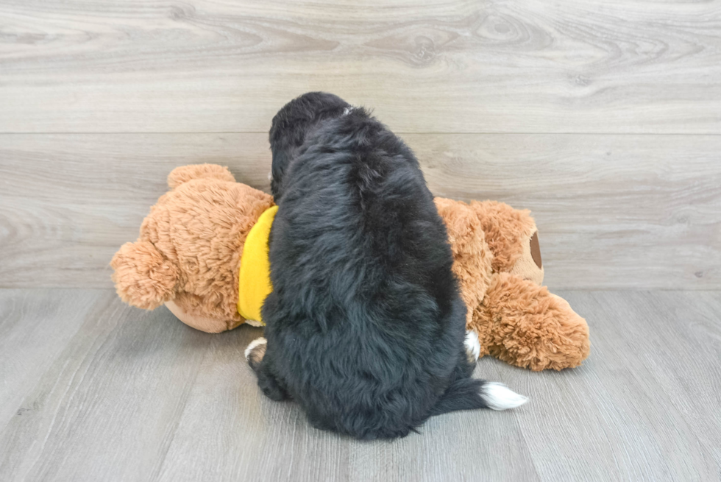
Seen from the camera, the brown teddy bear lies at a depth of 59.0 centimeters.
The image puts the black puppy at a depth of 47.3 centimeters.
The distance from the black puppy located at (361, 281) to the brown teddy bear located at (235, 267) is 16.9 centimeters.
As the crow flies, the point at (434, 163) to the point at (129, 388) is 38.9 centimeters.
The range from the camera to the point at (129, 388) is 57.6 centimeters.
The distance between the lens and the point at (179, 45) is 63.7 centimeters.
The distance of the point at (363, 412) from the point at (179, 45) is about 41.7 centimeters.
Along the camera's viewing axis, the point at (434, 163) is 68.2 centimeters out.
